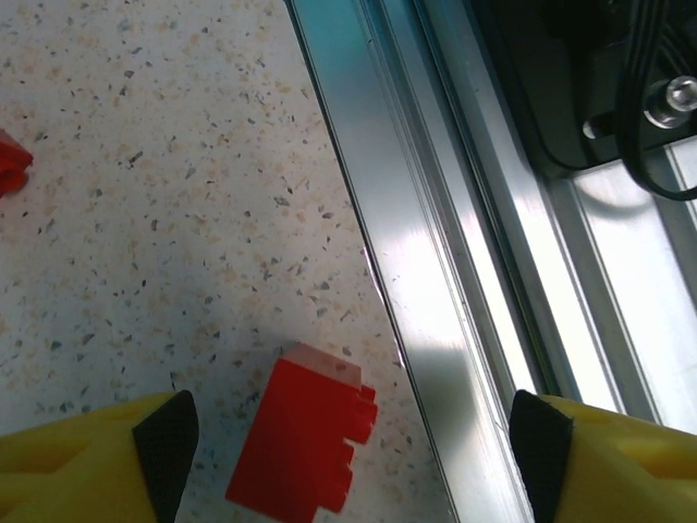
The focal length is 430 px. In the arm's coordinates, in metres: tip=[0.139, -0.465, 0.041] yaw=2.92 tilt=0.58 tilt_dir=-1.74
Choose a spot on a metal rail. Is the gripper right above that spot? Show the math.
Metal rail: pixel (436, 272)
Spot straight below the gripper: (354, 416)
Error right in the image: about 0.023 m
Error up in the image: about 0.034 m
Image right, in the arm's axes = (cos(yaw), sin(yaw)) = (cos(2.92), sin(2.92)) = (-0.976, 0.220)
Image up, in the arm's axes = (-sin(yaw), cos(yaw)) = (-0.220, -0.976)
Move = error right * image right + error up * image up = 0.023 * (-0.976, 0.220) + 0.034 * (-0.220, -0.976) = (-0.030, -0.028) m
New position = tip + move = (0.139, -0.465) + (-0.030, -0.028) = (0.109, -0.493) m
Distance to move = sqrt((-0.030)^2 + (-0.028)^2) = 0.041 m
Lined up (within 0.02 m)? 0.041 >= 0.02, so no
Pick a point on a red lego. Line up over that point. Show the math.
Red lego: pixel (303, 440)
Spot straight below the gripper: (354, 416)
Error right in the image: about -0.010 m
Error up in the image: about -0.004 m
Image right, in the arm's axes = (cos(yaw), sin(yaw)) = (cos(2.92), sin(2.92)) = (-0.976, 0.220)
Image up, in the arm's axes = (-sin(yaw), cos(yaw)) = (-0.220, -0.976)
Move = error right * image right + error up * image up = -0.010 * (-0.976, 0.220) + (-0.004) * (-0.220, -0.976) = (0.011, 0.002) m
New position = tip + move = (0.139, -0.465) + (0.011, 0.002) = (0.150, -0.463) m
Distance to move = sqrt(0.011^2 + 0.002^2) = 0.011 m
Lined up to begin with (within 0.02 m)? 0.011 < 0.02, so yes
